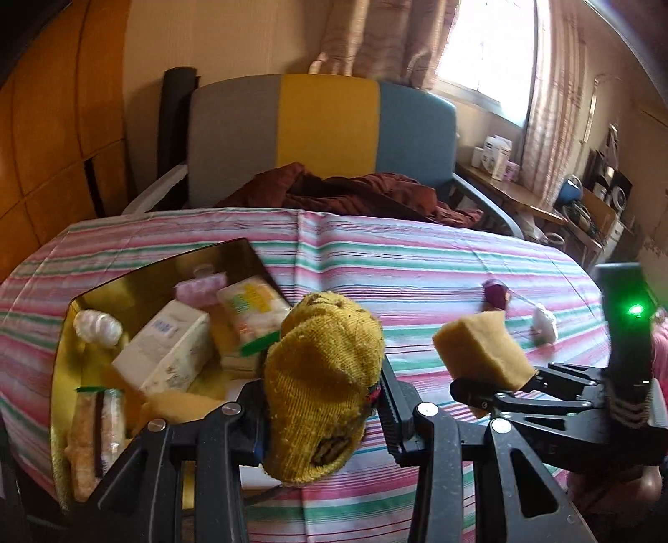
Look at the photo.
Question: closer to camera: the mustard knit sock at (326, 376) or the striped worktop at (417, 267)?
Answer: mustard knit sock

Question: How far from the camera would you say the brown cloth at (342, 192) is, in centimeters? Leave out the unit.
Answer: 59.9

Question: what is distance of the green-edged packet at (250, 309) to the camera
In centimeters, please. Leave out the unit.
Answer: 22.0

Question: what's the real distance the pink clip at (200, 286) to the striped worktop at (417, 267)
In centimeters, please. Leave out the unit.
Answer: 31.7

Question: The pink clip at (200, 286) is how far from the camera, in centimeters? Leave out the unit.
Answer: 26.8

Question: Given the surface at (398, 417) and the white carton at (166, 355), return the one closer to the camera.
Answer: surface at (398, 417)

